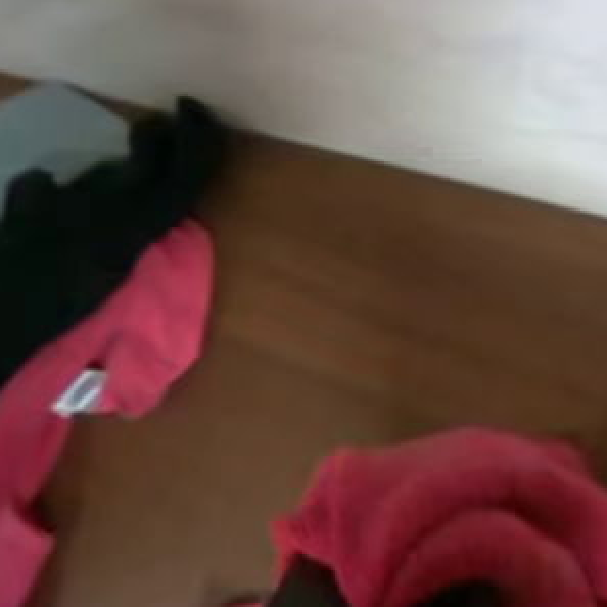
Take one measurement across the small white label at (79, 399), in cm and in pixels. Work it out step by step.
Actual span ≈ 3.8 cm
Edges: (65, 416), (102, 373)
Apparent span = √((102 - 65)² + (416 - 373)²) = 57 px
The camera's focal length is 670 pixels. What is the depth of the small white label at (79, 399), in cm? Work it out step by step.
Depth = focal length × actual span / apparent span = 670 × 3.8 / 57 = 44.7 cm
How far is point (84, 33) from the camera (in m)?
0.483
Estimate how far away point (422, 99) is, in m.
0.388
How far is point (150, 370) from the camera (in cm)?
41.7
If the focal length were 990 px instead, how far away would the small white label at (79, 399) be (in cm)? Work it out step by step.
Depth = focal length × actual span / apparent span = 990 × 3.8 / 57 = 66.0 cm
